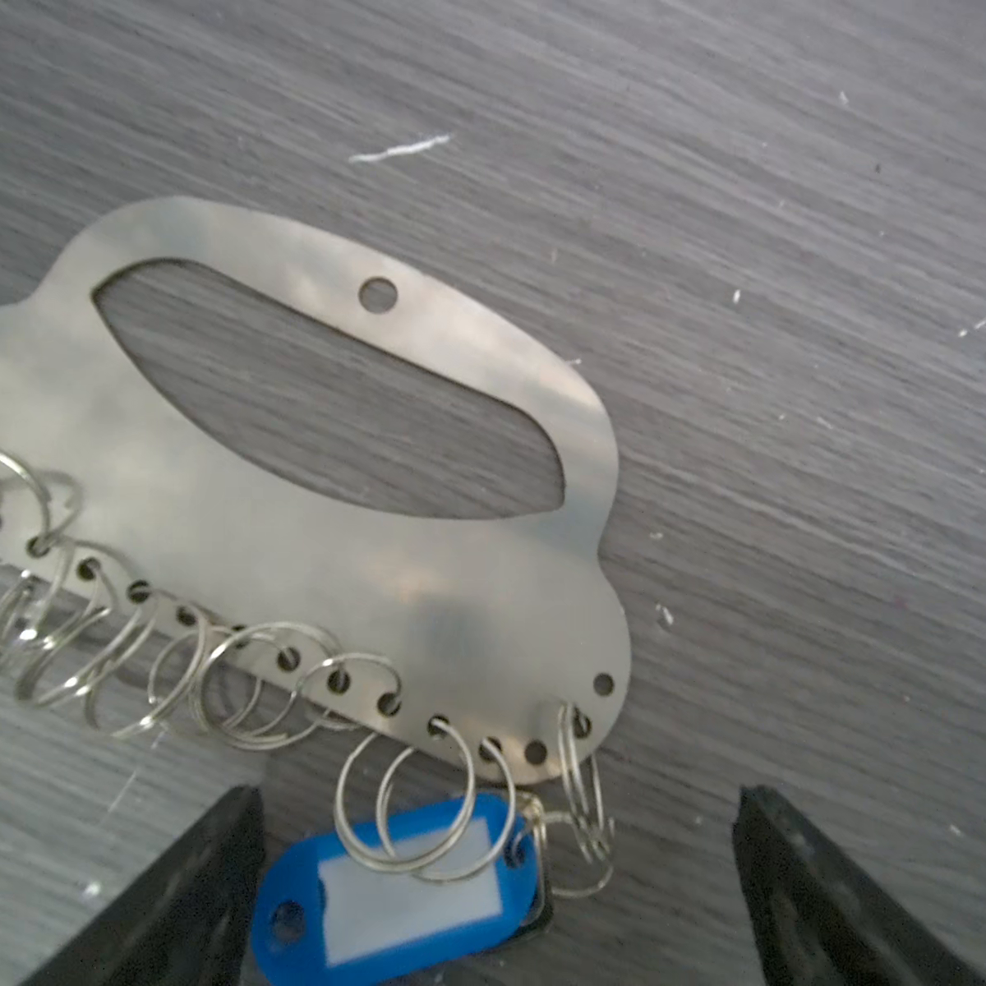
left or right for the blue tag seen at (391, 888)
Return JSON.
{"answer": "left"}
